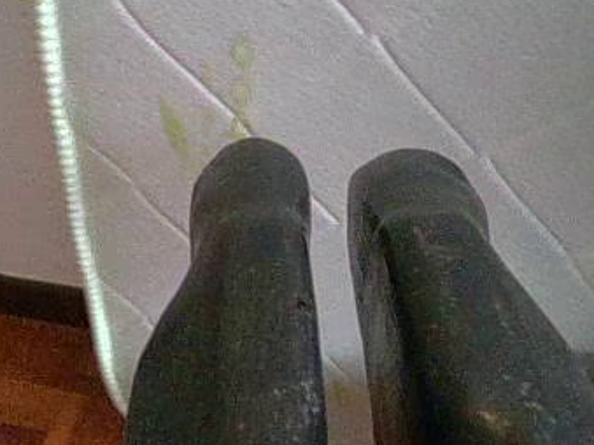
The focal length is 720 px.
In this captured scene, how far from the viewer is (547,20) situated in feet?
1.236

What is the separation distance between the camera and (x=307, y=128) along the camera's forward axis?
453 millimetres

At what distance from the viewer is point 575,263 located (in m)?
0.502

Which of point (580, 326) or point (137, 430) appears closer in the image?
point (137, 430)

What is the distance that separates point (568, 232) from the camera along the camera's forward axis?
48.2 cm

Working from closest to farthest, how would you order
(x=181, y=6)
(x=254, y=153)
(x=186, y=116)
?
(x=254, y=153), (x=181, y=6), (x=186, y=116)

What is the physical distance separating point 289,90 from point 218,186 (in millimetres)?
351

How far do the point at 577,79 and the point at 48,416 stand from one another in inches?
26.25

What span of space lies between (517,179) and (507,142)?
0.031 meters

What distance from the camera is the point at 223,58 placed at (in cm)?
42.6

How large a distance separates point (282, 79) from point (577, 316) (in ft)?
0.943

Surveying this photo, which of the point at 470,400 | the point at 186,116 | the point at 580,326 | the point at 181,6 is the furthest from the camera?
the point at 580,326

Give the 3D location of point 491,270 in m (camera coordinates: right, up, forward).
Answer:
(0.019, -0.005, 0.071)

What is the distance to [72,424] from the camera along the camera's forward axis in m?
0.801

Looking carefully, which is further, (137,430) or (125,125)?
(125,125)

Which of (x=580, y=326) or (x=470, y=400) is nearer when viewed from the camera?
(x=470, y=400)

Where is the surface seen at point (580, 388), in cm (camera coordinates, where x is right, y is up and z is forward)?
(2.4, -1.4, 6.3)

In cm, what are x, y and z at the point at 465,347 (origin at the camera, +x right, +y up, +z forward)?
(1.5, -1.1, 6.4)

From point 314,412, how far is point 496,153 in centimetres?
40.6

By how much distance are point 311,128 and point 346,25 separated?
7.9 centimetres

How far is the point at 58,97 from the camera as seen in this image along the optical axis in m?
0.467

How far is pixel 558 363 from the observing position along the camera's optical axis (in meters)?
0.063

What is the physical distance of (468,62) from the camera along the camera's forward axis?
15.82 inches
